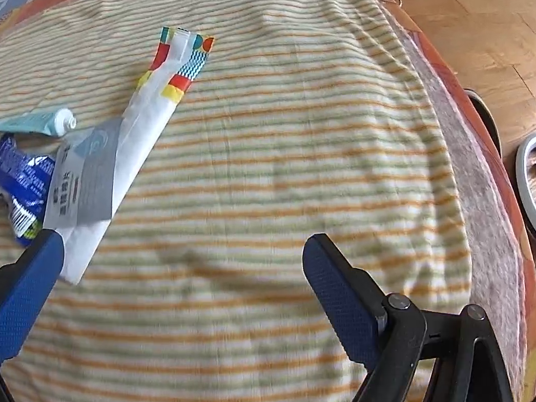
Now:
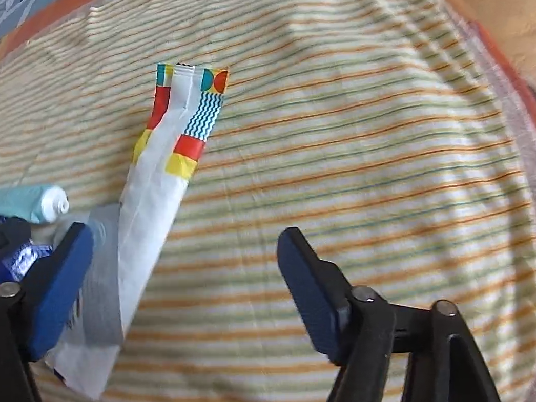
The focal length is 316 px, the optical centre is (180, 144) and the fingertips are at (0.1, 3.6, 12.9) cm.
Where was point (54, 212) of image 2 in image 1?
[63, 128]
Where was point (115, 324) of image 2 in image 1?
[106, 203]
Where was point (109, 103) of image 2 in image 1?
[116, 58]
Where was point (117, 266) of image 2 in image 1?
[114, 160]
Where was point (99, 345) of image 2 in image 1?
[88, 226]
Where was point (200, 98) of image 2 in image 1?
[191, 54]
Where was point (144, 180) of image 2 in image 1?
[143, 101]
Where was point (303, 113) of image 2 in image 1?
[265, 72]
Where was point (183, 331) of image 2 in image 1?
[160, 215]
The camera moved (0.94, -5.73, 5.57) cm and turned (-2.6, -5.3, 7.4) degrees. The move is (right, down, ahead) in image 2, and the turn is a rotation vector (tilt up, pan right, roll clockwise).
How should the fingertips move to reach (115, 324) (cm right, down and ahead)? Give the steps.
In image 1: (106, 203)
Lens distortion: too large to triangulate
Estimated depth ~ 13.5 cm
Right of the camera ~ -3.2 cm
Down from the camera ~ 8.9 cm
From the fingertips = (right, down, depth) - fingertips = (-3.2, 8.9, 13.5) - (0.1, 3.6, 12.9) = (-3.3, 5.3, 0.6) cm
Between the fingers? no
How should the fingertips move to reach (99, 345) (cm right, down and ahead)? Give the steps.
In image 1: (88, 226)
Lens distortion: too large to triangulate
Estimated depth ~ 13.5 cm
Right of the camera ~ -4.2 cm
Down from the camera ~ 10.4 cm
From the fingertips = (right, down, depth) - fingertips = (-4.2, 10.4, 13.5) - (0.1, 3.6, 12.9) = (-4.3, 6.8, 0.6) cm
Between the fingers? no
